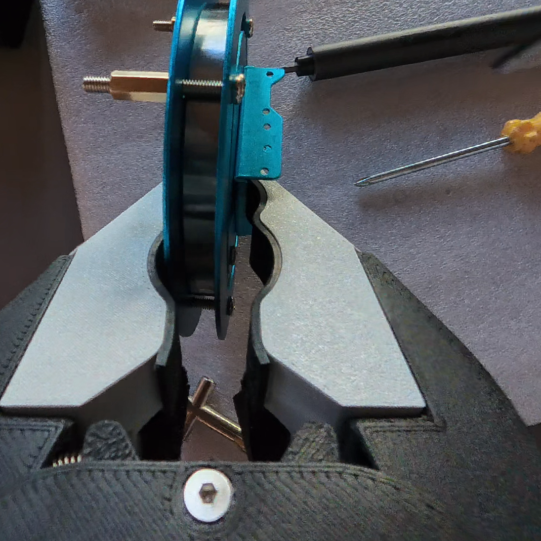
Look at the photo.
Question: Assess if pixel <392, 291> is at a larger distance from the camera than pixel <264, 447>.
Answer: No.

Question: How far does the camera sit from pixel <5, 341>?
Answer: That's 72 mm.

Question: Which one is farther, camera-wise: pixel <338, 473> or pixel <416, 256>?
Answer: Pixel <416, 256> is the more distant one.

Question: Range to pixel <397, 399>?
Answer: Around 72 mm.

